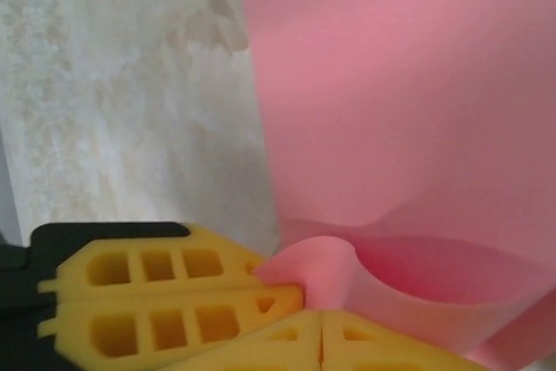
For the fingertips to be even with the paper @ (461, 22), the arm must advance 22 mm.
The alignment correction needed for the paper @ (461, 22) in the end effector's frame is 26 mm to the right and 56 mm up.
